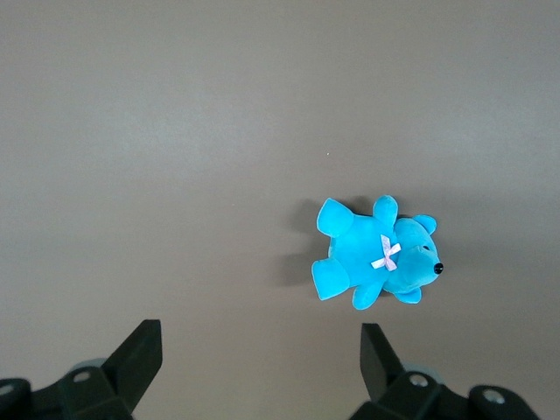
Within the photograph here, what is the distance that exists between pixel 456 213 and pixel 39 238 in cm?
68.4

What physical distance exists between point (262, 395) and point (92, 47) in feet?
2.079

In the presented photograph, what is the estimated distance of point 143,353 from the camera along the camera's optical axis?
0.126m

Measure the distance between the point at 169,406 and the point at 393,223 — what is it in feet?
1.688

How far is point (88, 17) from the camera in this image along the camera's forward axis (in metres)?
0.504

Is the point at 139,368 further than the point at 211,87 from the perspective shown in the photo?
No

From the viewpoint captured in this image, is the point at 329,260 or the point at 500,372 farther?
the point at 500,372

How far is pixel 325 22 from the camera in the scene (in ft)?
1.613

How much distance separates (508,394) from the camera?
0.309 ft

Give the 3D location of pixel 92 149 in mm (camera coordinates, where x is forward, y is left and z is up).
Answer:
(538, 303, 104)

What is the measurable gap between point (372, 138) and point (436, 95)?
0.111 metres

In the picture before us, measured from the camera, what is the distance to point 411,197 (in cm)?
52.6

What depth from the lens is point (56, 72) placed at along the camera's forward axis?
52.0cm

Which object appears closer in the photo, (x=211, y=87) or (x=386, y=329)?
(x=211, y=87)

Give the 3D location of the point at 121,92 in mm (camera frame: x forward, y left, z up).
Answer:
(522, 250, 189)

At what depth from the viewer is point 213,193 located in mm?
543

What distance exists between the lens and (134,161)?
539mm

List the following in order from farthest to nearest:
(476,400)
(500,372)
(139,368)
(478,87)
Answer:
(500,372) > (478,87) > (139,368) > (476,400)

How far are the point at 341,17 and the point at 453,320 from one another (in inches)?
19.92

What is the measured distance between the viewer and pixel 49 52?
516mm

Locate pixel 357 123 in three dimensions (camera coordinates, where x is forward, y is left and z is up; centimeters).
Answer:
(51.4, -11.4, 13.8)

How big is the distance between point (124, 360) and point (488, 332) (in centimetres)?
61.3

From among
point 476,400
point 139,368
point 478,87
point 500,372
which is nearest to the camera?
point 476,400
